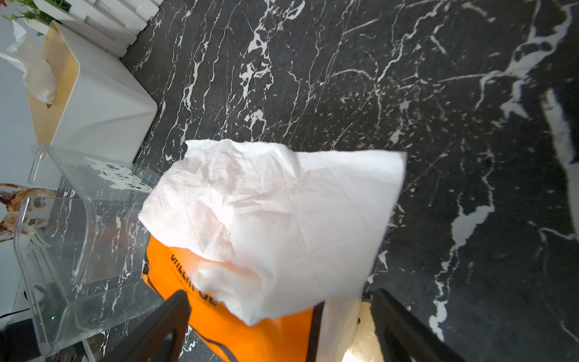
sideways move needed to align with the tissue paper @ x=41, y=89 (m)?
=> left 0.302
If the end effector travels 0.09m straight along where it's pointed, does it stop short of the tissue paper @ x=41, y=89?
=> Yep
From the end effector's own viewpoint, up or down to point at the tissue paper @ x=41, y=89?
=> up
